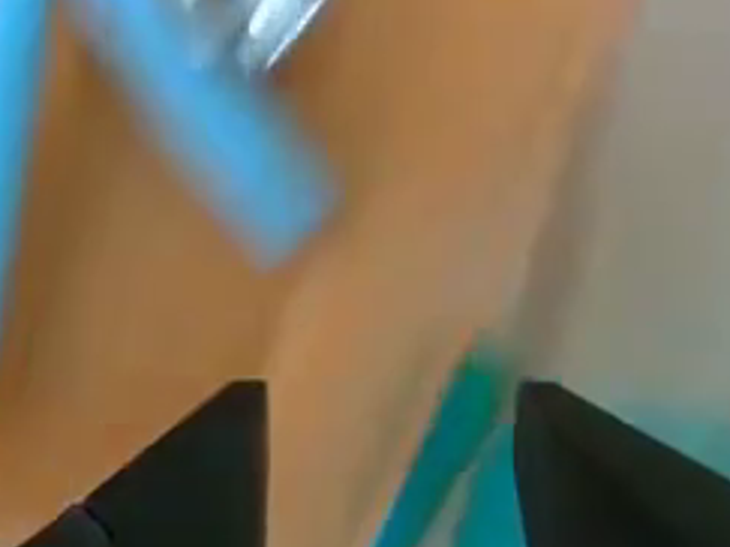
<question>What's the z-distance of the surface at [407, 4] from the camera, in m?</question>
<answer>It's roughly 0.168 m from the lens.</answer>
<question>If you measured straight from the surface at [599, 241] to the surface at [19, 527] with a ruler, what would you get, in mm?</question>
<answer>Approximately 120 mm.</answer>
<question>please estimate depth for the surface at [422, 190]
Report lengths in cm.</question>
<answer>Approximately 17.5 cm.</answer>
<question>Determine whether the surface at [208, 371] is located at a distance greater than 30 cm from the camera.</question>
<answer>no</answer>
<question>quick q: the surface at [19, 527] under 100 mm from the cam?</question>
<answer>no</answer>
